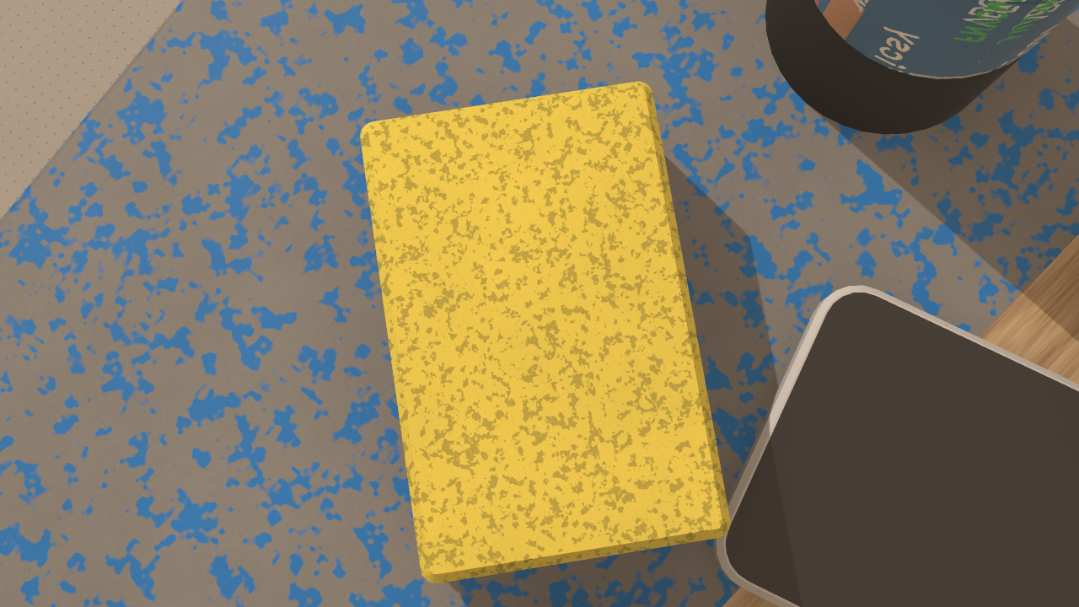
depth reading for the sponge near <541, 333>: 25.0 centimetres
the point at <507, 47> depth estimate: 29.5 centimetres
camera range to the point at <578, 412>: 24.7 centimetres
deeper object, the point at <931, 191> vs the point at <560, 554>: The point at <931, 191>
the point at <165, 517> depth (from camera): 27.7 centimetres
depth at the point at <431, 357>: 24.9 centimetres
range to the point at <688, 270>: 28.6 centimetres
